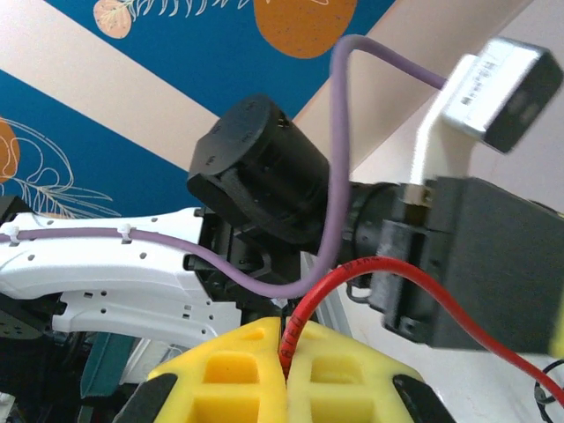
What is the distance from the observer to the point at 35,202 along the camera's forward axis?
635mm

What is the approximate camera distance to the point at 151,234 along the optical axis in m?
0.265

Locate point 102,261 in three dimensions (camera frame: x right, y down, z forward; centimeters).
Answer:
(-13.9, 3.9, 26.9)

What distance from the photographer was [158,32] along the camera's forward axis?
0.494 metres

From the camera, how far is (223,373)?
7.4 centimetres

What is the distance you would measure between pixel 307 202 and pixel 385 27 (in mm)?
467

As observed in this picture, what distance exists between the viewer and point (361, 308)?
1.566 feet

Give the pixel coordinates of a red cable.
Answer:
(398, 270)

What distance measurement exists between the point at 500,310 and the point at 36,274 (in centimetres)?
32.0

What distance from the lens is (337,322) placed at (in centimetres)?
49.8

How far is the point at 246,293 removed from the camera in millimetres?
261

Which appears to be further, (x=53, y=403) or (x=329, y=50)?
(x=53, y=403)

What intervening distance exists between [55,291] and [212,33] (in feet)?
1.324

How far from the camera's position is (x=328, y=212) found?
0.635 ft

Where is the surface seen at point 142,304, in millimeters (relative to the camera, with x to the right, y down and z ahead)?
(-147, 99, 368)

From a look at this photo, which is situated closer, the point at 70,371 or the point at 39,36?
the point at 39,36

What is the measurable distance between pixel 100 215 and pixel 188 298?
0.488 m

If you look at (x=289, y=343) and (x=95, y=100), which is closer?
(x=289, y=343)
